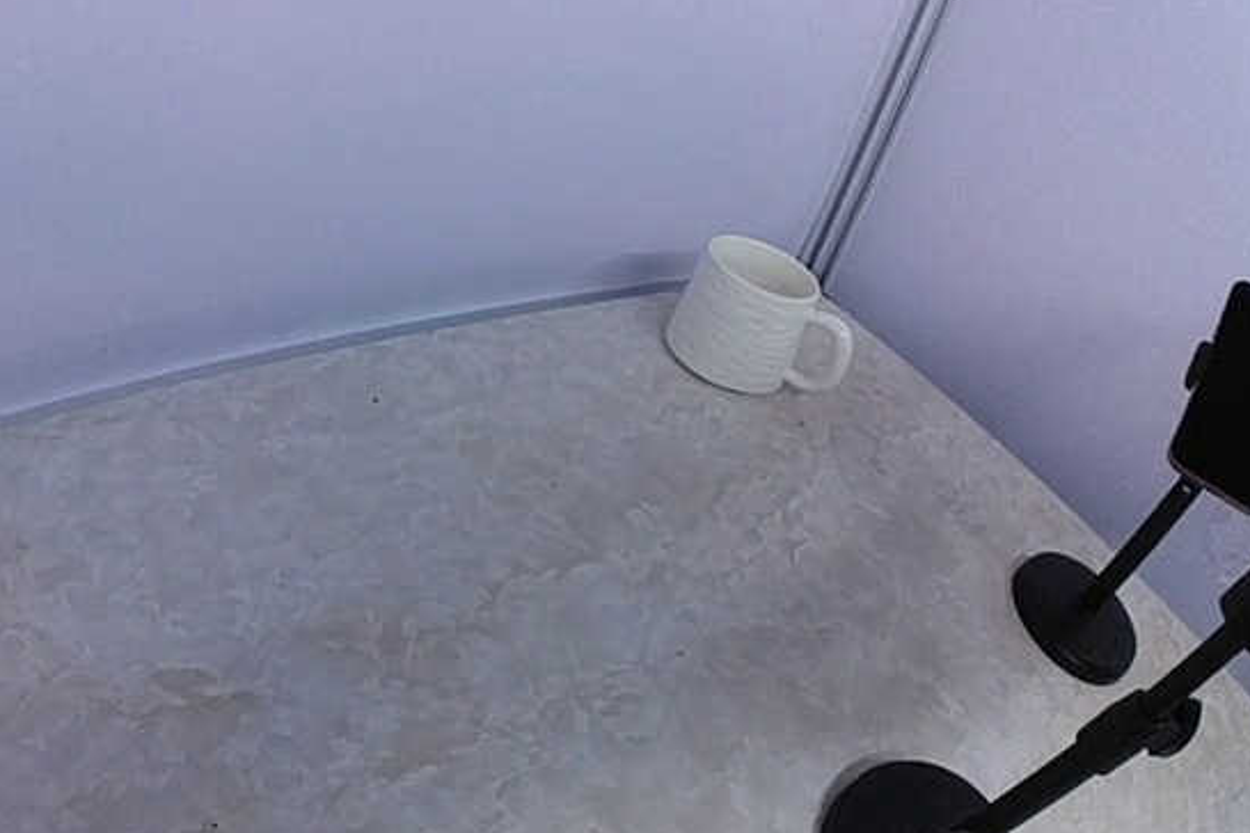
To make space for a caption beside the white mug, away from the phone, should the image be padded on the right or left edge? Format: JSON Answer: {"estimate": "left"}
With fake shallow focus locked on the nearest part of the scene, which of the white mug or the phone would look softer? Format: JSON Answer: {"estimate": "the white mug"}
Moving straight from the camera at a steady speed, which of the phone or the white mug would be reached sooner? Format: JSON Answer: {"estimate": "the phone"}
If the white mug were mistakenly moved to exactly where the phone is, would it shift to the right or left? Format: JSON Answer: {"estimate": "right"}
